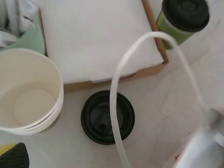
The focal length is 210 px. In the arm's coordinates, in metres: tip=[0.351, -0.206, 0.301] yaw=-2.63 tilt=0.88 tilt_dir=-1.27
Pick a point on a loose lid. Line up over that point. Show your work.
Loose lid: pixel (107, 117)
Spot straight below the gripper: (85, 162)
Gap right in the image ≈ 0.030 m
Gap up in the image ≈ 0.072 m
Image right, in the arm's axes = (cos(yaw), sin(yaw)) = (cos(-2.63), sin(-2.63)) = (-0.872, -0.490)
Image up, in the arm's axes = (-sin(yaw), cos(yaw)) = (0.490, -0.872)
Move = gap right * image right + gap up * image up = 0.030 * (-0.872, -0.490) + 0.072 * (0.490, -0.872) = (0.009, -0.077) m
New position = tip + move = (0.351, -0.206) + (0.009, -0.077) = (0.360, -0.283) m
Distance to move = sqrt(0.009^2 + (-0.077)^2) = 0.078 m
Lined up before the move (within 0.02 m)? 0.078 >= 0.02, so no
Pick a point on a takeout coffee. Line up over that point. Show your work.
Takeout coffee: pixel (186, 13)
Spot straight below the gripper: (85, 162)
Gap right in the image ≈ 0.139 m
Gap up in the image ≈ 0.228 m
Image right, in the arm's axes = (cos(yaw), sin(yaw)) = (cos(-2.63), sin(-2.63)) = (-0.872, -0.490)
Image up, in the arm's axes = (-sin(yaw), cos(yaw)) = (0.490, -0.872)
Move = gap right * image right + gap up * image up = 0.139 * (-0.872, -0.490) + 0.228 * (0.490, -0.872) = (-0.009, -0.267) m
New position = tip + move = (0.351, -0.206) + (-0.009, -0.267) = (0.342, -0.473) m
Distance to move = sqrt((-0.009)^2 + (-0.267)^2) = 0.267 m
Lined up before the move (within 0.02 m)? 0.267 >= 0.02, so no
